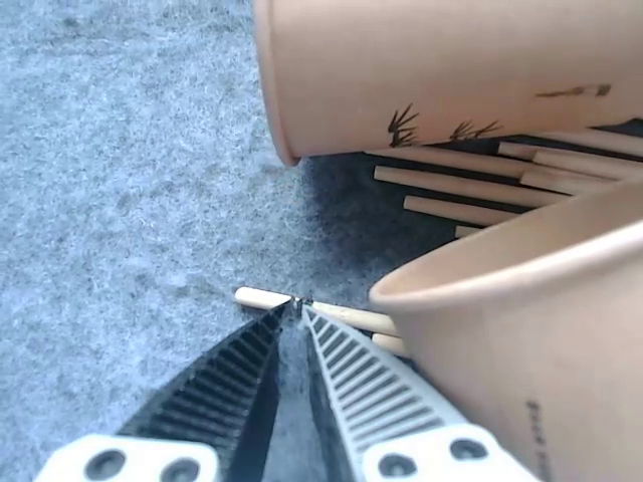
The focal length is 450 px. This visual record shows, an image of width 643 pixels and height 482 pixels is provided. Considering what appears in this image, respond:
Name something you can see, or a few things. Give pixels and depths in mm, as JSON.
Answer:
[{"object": "chopstick", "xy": [263, 296], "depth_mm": 138}]

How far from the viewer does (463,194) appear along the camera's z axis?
0.136 m

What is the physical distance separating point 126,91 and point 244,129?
0.049m

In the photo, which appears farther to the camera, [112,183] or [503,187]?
[112,183]

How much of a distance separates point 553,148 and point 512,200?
2.1 cm

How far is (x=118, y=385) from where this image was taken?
144mm

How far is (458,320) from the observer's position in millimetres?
79

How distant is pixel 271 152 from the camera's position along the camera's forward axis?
0.151 metres

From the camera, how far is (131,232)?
15.4 centimetres

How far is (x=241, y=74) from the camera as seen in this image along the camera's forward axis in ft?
0.520

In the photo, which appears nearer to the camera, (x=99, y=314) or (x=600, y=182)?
(x=600, y=182)

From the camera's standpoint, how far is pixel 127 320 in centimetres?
14.8

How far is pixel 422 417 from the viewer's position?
3.30 inches

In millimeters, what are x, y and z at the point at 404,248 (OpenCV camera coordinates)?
(25, 2, 137)

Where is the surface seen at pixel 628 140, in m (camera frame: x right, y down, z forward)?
(0.087, -0.029, 0.129)

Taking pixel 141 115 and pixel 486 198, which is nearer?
pixel 486 198

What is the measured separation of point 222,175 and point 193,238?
0.023 m

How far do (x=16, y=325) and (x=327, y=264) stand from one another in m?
0.110
